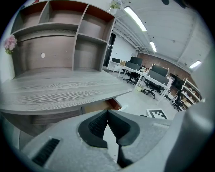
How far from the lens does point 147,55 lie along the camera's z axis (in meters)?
3.706

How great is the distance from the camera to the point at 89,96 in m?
0.169

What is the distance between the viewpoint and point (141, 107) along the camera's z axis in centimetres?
121.1

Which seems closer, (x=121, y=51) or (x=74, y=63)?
(x=74, y=63)

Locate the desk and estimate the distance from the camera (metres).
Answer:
(60, 87), 0.159 metres

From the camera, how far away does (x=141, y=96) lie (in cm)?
175.3

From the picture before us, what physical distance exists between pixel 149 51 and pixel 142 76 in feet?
10.646

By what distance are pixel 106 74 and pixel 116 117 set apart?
1.255ft

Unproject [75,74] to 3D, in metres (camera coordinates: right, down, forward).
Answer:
(-0.205, -0.064, 0.291)

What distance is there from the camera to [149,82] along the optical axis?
2008mm

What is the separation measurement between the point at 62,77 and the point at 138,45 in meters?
5.291

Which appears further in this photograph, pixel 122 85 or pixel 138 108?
pixel 138 108

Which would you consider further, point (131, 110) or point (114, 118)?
point (131, 110)

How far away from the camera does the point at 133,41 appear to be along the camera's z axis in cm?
292.7

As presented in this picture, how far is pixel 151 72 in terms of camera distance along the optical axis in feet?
4.944

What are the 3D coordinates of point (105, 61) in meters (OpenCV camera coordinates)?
(-0.172, -1.648, 3.414)

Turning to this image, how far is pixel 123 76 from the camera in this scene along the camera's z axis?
327.0 centimetres

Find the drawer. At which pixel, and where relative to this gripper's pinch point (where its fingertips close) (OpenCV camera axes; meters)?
(112, 104), offset (0.024, 0.076, 0.200)

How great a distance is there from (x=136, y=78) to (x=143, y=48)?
3.544m
